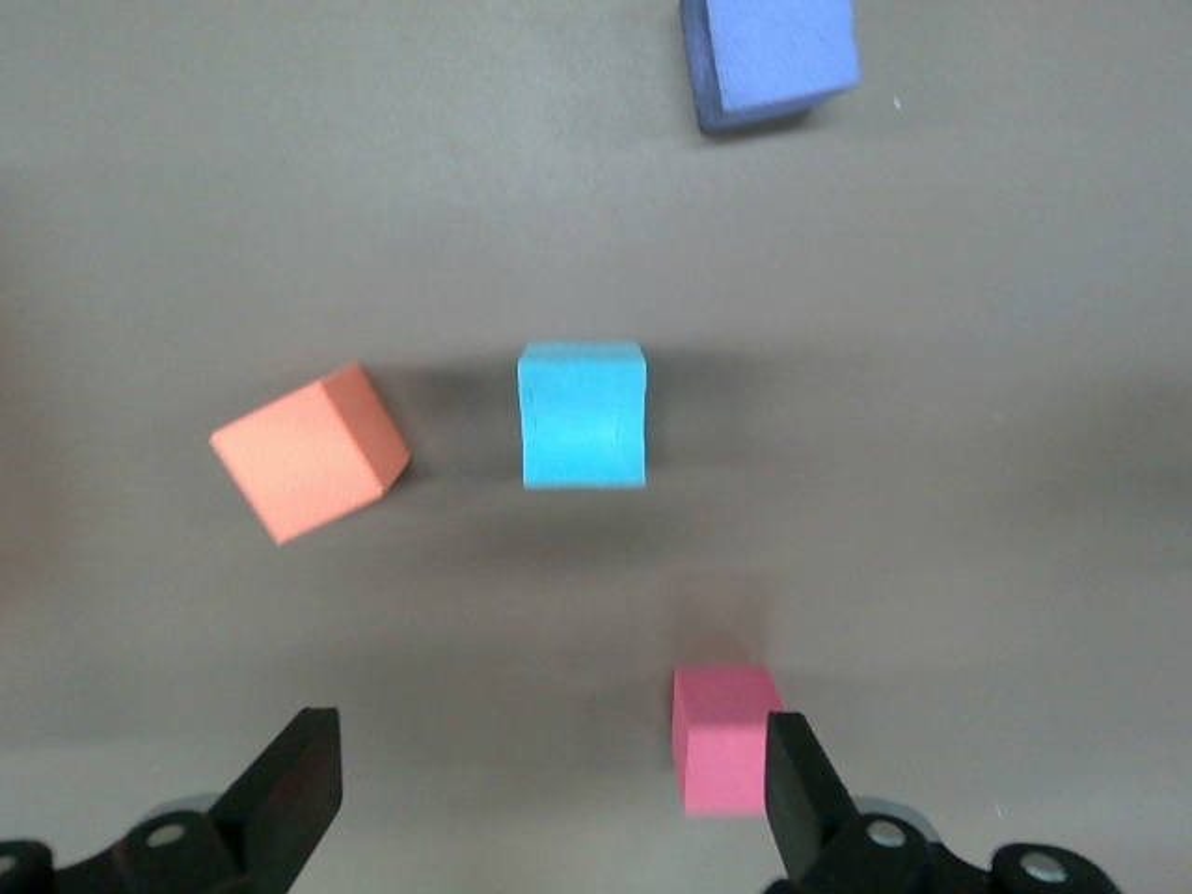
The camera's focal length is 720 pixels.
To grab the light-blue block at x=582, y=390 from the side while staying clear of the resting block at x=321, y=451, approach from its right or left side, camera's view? Right
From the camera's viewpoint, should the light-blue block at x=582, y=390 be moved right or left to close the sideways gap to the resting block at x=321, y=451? Left
